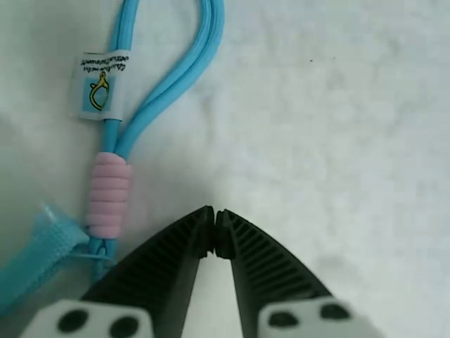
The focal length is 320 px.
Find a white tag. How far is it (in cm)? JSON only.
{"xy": [97, 96], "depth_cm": 16.3}
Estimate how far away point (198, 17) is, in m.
0.173
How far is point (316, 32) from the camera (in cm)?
17.5
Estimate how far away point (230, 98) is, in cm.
16.6
